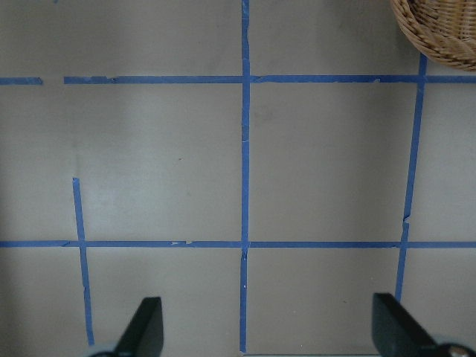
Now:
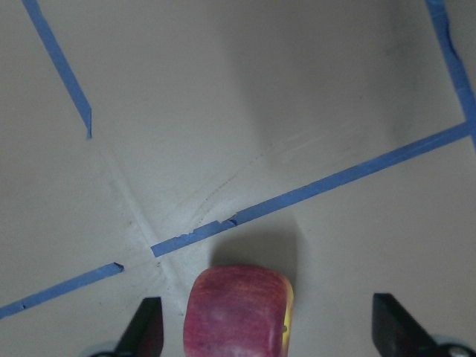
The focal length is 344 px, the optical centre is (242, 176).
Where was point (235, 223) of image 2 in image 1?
[115, 82]
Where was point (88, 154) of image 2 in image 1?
[51, 11]
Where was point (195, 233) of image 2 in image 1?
[91, 78]
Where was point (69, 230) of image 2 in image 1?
[21, 48]
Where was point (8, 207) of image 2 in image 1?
out of view
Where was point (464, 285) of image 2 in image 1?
[218, 162]
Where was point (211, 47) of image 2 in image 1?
out of view
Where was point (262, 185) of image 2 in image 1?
[137, 67]
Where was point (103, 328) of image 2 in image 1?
[15, 115]
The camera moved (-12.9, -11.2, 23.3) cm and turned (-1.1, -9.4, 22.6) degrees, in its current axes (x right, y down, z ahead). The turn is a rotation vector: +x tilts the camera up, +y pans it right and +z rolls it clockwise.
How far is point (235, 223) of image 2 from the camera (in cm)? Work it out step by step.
In image 1: (115, 82)
Lens distortion: small
Without the rotation = (115, 82) rotated by (1.1, 9.4, -22.6) degrees = (148, 123)
Disparity in y = 123 − 223 = -100 px
Pixels from centre = 123 − 176 = -53 px
Depth = (focal length × move down − pixels from centre × move ahead) ÷ disparity = (344 × (-11.2) − (-53) × 23.3) ÷ (-100) = (-3852.8 − (-1234.9)) ÷ (-100) = -2617.9 ÷ (-100) = 26.2 cm
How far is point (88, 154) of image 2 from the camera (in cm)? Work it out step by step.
In image 1: (51, 11)
Lens distortion: small
Without the rotation = (51, 11) rotated by (1.1, 9.4, -22.6) degrees = (72, 87)
Disparity in y = 87 − 154 = -67 px
Pixels from centre = 87 − 176 = -89 px
Depth = (focal length × move down − pixels from centre × move ahead) ÷ disparity = (344 × (-11.2) − (-89) × 23.3) ÷ (-67) = (-3852.8 − (-2073.7)) ÷ (-67) = -1779.1 ÷ (-67) = 26.6 cm
